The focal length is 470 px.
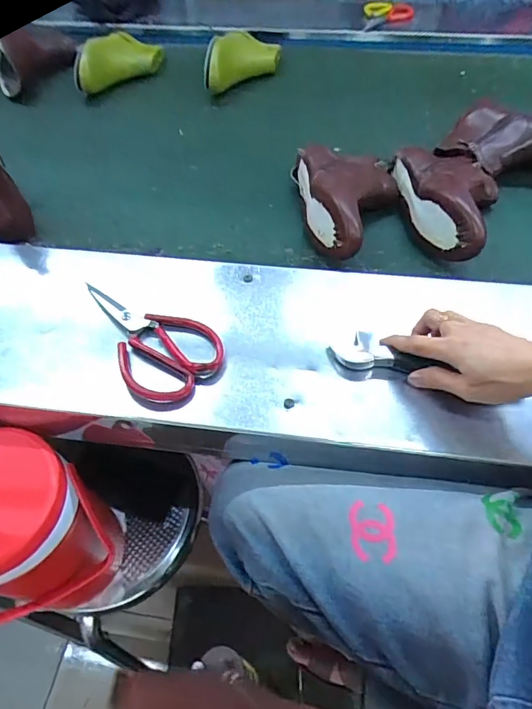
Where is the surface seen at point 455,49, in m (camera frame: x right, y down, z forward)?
(0.416, -0.671, 1.038)

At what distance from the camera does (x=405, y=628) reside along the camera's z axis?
15.21 inches

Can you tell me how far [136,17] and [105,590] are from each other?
109.3cm

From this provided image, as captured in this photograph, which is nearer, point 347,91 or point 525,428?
point 525,428

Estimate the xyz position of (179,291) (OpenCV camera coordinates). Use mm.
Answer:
(-102, -74, 555)

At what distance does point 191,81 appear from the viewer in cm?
92.3

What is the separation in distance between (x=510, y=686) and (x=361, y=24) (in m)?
1.154

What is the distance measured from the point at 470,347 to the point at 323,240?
26.3 cm

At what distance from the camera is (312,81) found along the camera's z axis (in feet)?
3.442

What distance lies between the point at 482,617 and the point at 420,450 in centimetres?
13.7

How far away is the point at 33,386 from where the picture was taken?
19.02 inches

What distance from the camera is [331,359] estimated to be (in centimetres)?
50.1

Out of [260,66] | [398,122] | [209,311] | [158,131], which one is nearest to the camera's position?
[209,311]

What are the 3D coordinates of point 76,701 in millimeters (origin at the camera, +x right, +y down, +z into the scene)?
(-379, 695, 944)

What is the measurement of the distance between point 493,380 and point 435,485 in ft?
0.376

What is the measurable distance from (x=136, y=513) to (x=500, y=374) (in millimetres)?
514

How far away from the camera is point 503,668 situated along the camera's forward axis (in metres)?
0.342

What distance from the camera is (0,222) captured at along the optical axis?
631 mm

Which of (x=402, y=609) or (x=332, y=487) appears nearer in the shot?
(x=402, y=609)

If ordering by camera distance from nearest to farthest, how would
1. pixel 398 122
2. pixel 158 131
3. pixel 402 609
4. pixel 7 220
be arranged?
pixel 402 609 → pixel 7 220 → pixel 158 131 → pixel 398 122

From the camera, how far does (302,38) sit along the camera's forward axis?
1000mm

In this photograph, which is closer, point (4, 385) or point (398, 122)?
point (4, 385)

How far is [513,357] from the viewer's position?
0.400m
